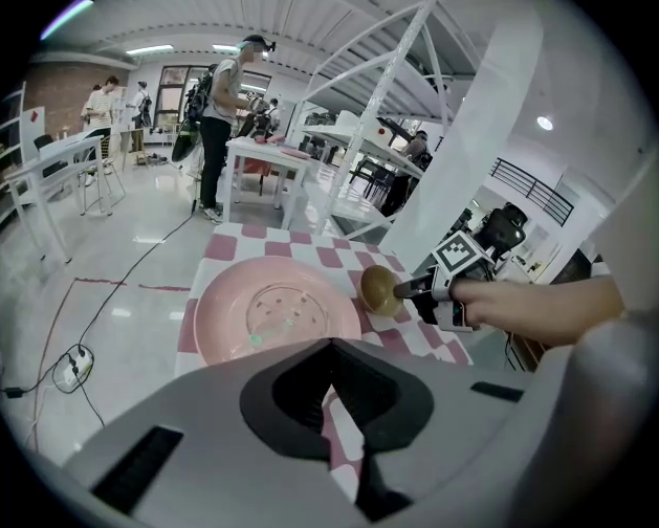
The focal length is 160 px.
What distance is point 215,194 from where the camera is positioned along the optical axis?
1.248m

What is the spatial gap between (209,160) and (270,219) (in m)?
0.850

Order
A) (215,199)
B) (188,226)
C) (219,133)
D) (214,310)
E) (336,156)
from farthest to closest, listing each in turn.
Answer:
(336,156) > (215,199) > (188,226) > (219,133) > (214,310)

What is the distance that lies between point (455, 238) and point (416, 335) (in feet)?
0.777

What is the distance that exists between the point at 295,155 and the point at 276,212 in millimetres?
941

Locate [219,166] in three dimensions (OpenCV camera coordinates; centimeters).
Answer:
(-97.7, -87.4, 109.7)

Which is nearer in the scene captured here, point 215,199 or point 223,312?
point 223,312

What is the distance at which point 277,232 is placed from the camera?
0.419 m

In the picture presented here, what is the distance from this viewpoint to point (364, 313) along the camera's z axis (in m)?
0.325

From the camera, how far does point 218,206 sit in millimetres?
1440

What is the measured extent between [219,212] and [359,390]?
1.774m

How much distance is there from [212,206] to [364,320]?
5.608 feet

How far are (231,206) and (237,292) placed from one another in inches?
70.22

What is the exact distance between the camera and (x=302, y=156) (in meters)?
1.009

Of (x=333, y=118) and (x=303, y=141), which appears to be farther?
(x=303, y=141)

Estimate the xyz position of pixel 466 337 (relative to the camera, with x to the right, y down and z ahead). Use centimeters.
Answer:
(130.0, 70.3, 114.4)

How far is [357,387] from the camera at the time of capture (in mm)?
73

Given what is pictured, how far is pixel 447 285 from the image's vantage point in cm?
21.4

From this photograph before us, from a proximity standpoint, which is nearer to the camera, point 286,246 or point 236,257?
point 236,257

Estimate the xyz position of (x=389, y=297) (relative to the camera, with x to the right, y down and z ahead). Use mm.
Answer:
(135, 75, 342)

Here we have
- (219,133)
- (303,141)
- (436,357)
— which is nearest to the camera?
(436,357)

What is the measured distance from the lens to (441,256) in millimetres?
238

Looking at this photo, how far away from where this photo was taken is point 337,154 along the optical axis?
5.063 m
